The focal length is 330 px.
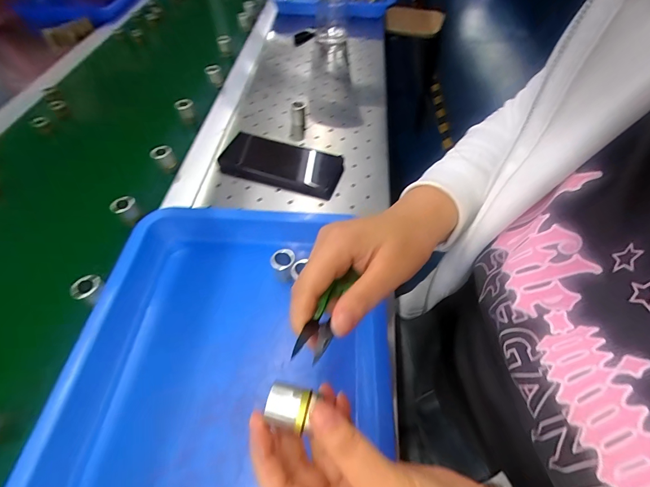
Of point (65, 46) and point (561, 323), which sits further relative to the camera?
point (65, 46)

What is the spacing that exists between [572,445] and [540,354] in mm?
44

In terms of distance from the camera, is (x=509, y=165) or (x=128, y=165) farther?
(x=128, y=165)

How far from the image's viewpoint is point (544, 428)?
17.9cm

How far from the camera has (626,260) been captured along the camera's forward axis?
17.3 centimetres

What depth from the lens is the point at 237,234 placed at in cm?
36.2

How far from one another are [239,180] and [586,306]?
1.264ft

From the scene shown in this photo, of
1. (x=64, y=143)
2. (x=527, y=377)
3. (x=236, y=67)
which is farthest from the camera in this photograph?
(x=236, y=67)

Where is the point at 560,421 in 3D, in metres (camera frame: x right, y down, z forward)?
(0.121, 0.092, 0.170)

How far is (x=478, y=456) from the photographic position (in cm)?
31.6

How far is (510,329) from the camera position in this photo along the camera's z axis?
20.4 cm

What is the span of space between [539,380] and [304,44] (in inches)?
28.49

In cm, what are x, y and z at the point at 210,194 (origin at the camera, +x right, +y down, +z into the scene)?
(-15.3, -6.6, 44.3)

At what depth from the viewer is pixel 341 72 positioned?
63.0cm

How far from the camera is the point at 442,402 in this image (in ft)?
1.15

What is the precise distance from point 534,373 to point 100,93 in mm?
1073

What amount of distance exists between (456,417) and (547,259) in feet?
0.74

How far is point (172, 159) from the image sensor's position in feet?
1.46

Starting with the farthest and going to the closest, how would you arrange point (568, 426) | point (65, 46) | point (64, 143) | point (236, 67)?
1. point (65, 46)
2. point (236, 67)
3. point (64, 143)
4. point (568, 426)

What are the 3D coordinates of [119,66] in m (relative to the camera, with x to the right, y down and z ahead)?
(-0.475, -0.409, 0.763)

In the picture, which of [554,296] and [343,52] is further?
[343,52]

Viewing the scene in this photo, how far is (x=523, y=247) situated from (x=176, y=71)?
2.775 feet

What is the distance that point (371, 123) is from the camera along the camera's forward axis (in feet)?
1.71
